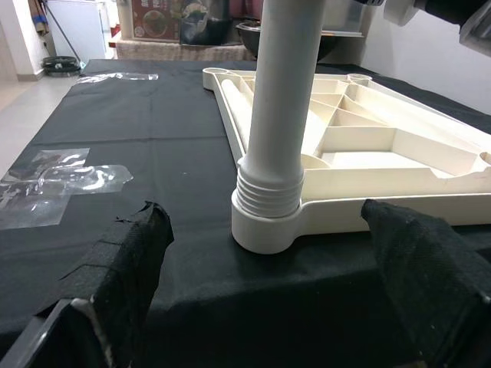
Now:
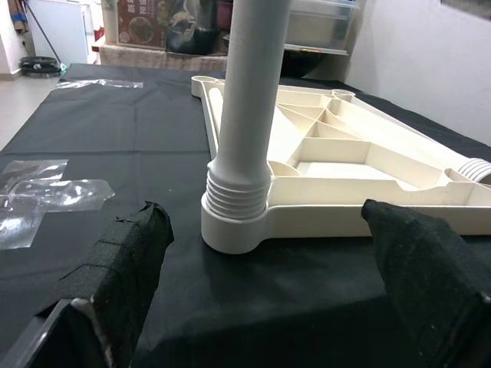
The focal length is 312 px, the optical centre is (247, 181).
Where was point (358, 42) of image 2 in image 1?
[373, 23]
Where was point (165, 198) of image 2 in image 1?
[180, 180]
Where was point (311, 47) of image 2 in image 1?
[325, 31]
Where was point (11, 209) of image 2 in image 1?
[41, 192]
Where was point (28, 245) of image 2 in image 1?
[57, 223]
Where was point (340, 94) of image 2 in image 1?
[356, 79]
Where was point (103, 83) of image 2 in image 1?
[120, 76]
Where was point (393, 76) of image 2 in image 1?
[410, 56]
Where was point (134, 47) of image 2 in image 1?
[149, 41]
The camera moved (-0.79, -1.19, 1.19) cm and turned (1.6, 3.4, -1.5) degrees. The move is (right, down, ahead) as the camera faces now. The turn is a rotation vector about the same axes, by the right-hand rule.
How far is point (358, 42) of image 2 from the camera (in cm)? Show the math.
Match in image 1: (373, 23)
Lens distortion: small
With the camera's turn undone = (373, 23) rotated by (-1.6, -3.4, 1.5) degrees = (354, 40)
Shift in x = 354 - 358 = -4 px, too small to triangulate
Estimated depth ≈ 107.5 cm
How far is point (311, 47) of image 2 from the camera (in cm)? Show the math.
Match in image 1: (325, 31)
Lens distortion: small
With the camera's turn undone = (325, 31) rotated by (-1.6, -3.4, 1.5) degrees = (308, 45)
Shift in x = 308 - 311 = -3 px, too small to triangulate
Estimated depth ≈ 101.9 cm
